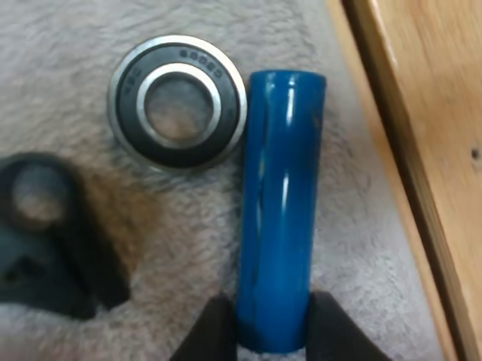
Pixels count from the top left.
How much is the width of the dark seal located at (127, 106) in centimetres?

3.0cm

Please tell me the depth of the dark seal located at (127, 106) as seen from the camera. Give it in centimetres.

10.0cm

